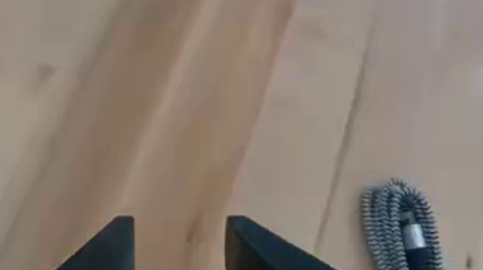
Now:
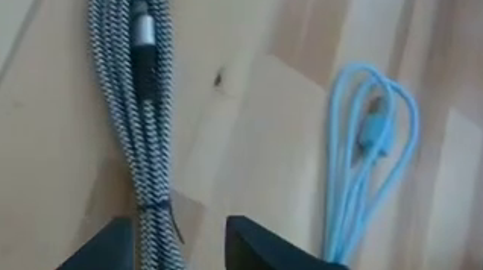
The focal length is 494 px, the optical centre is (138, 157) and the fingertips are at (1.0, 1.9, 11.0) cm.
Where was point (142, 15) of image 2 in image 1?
[409, 224]
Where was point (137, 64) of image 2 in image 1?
[412, 262]
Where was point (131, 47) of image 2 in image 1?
[404, 246]
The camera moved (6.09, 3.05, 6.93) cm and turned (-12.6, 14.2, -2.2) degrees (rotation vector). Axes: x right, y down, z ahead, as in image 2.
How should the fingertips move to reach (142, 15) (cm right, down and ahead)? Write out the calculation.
Match in image 1: (409, 224)
Lens distortion: small
Corrected for the turn = (409, 224) rotated by (12.6, -14.2, 2.2) degrees = (264, 120)
Shift in x = 264 − 142 = 122 px
Pixels from centre = 264 − 138 = 126 px
Depth = (focal length × move right − pixels from centre × move ahead) / shift = (494 × 6.09 − 126 × 6.93) / 122 = (3008.46 − 873.18) / 122 = 2135.28 / 122 = 17.5 cm
Right of the camera = (x − centre x) × depth / focal length = (142 − 138) × 17.5 / 494 = 0.1 cm
Down from the camera = (y − centre y) × depth / focal length = (15 − 157) × 17.5 / 494 = -5.0 cm
Offset = (right, down, depth) − fingertips = (0.1, -5.0, 17.5) − (1.0, 1.9, 11.0) = (-0.9, -6.9, 6.5) cm
Is that point where the fingertips would close? no
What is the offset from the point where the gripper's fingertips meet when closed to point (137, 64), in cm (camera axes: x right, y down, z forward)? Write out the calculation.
Match in image 1: (412, 262)
Lens distortion: small
Corrected for the turn = (412, 262) rotated by (12.6, -14.2, 2.2) degrees = (263, 154)
Shift in x = 263 − 137 = 126 px
Pixels from centre = 263 − 138 = 125 px
Depth = (focal length × move right − pixels from centre × move ahead) / shift = (494 × 6.09 − 125 × 6.93) / 126 = (3008.46 − 866.25) / 126 = 2142.21 / 126 = 17.0 cm
Right of the camera = (x − centre x) × depth / focal length = (137 − 138) × 17.0 / 494 = 0.0 cm
Down from the camera = (y − centre y) × depth / focal length = (64 − 157) × 17.0 / 494 = -3.2 cm
Offset = (right, down, depth) − fingertips = (0.0, -3.2, 17.0) − (1.0, 1.9, 11.0) = (-1.0, -5.1, 6.0) cm
Is that point where the fingertips would close? no
